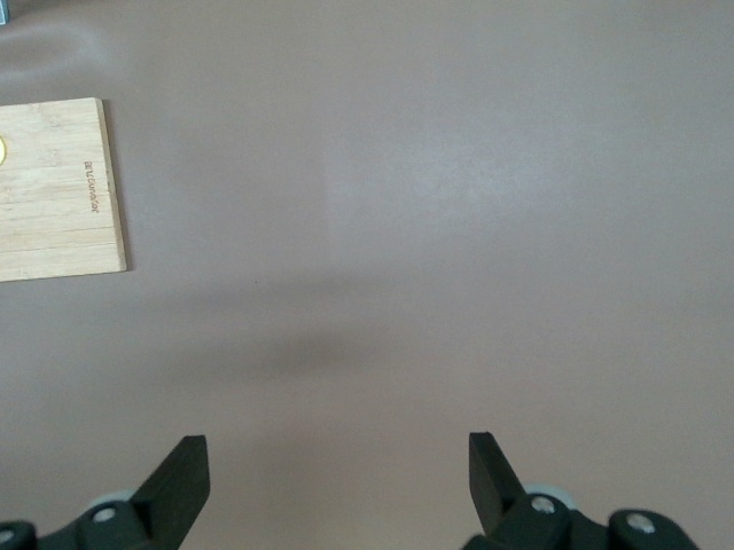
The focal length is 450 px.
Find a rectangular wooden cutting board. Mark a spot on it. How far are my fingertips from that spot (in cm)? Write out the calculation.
Where the fingertips would meet: at (340, 438), depth ≈ 16.4 cm
Rectangular wooden cutting board: at (60, 217), depth ≈ 61.2 cm
Forward = object depth - fingertip depth = 61.2 - 16.4 = 44.8 cm
Right of the fingertips ≈ -42.0 cm
Down from the fingertips ≈ -14.3 cm
Distance = sqrt(forward^2 + right^2 + down^2) = sqrt(44.8^2 + (-42.0)^2 + (-14.3)^2) = 63.1 cm
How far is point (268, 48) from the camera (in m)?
0.588
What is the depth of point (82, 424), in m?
0.670
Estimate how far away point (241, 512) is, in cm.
67.5
